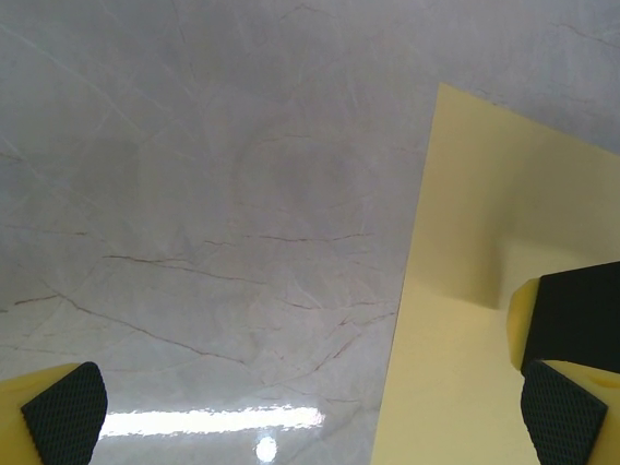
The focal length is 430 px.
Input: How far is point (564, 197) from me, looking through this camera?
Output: 21.0 centimetres.
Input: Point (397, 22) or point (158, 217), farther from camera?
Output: Point (397, 22).
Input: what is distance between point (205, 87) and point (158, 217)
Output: 4.1 centimetres.
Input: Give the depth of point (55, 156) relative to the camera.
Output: 11.0 centimetres.
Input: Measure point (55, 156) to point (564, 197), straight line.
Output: 21.7 centimetres.
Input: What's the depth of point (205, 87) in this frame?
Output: 12.6 centimetres.
